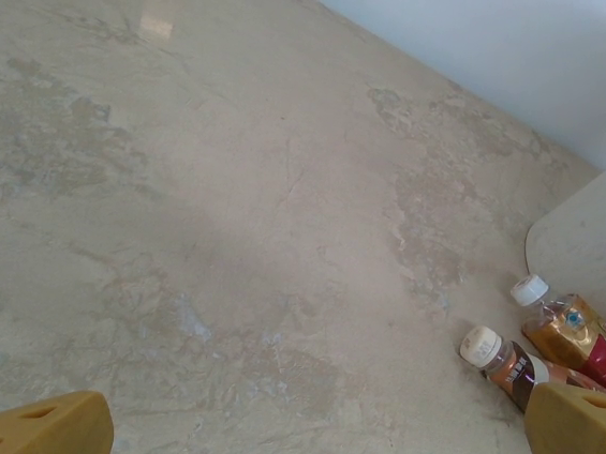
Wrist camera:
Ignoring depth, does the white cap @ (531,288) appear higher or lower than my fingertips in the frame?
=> Higher.
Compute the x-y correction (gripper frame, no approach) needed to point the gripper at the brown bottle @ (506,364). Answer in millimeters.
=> Right: 153 mm / down: 151 mm.
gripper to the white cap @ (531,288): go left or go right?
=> Right.
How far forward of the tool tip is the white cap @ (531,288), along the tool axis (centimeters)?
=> Around 26.6 cm.
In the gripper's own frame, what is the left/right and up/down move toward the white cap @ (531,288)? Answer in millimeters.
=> Right: 202 mm / down: 126 mm.
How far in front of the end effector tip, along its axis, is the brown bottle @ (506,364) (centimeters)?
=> Around 18.9 cm.
